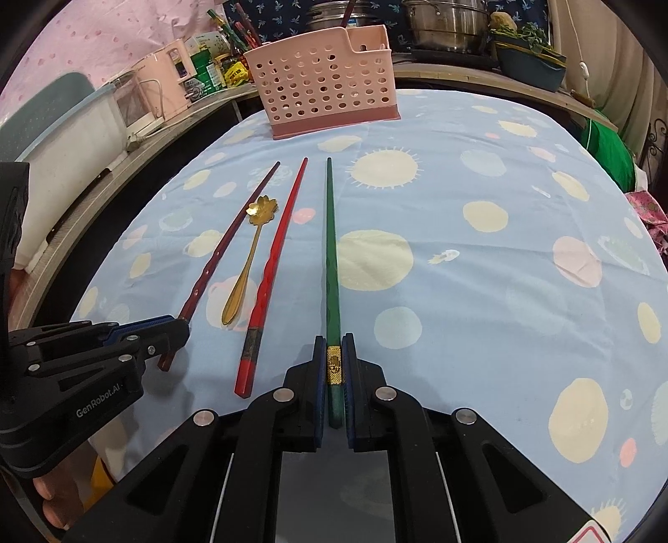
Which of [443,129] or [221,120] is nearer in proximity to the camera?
[443,129]

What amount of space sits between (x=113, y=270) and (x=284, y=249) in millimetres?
243

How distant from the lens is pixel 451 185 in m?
0.19

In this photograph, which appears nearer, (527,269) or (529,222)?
(527,269)

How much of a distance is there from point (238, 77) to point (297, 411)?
110.4 centimetres

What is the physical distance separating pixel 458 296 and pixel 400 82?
59.2 cm

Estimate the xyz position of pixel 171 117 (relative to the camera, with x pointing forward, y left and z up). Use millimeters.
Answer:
(529, 481, 477)

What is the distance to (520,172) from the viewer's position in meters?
0.18

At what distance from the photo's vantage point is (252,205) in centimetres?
21.1

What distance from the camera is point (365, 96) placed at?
27.2 centimetres

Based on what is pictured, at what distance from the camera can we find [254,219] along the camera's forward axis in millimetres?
207

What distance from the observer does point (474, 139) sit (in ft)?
0.76

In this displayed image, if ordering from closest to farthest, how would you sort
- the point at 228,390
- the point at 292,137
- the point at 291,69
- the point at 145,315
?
the point at 228,390 < the point at 145,315 < the point at 291,69 < the point at 292,137

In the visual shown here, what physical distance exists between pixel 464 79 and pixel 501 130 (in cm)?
31.6

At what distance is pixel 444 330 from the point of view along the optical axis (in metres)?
0.12

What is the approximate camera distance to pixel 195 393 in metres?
0.13

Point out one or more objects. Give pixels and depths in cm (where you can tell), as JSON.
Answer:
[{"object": "green chopstick", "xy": [331, 250], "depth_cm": 16.5}, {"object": "pink appliance", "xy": [163, 79]}, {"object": "wooden counter", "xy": [479, 72]}]

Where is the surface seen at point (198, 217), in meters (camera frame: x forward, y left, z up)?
(0.239, 0.145, 0.066)
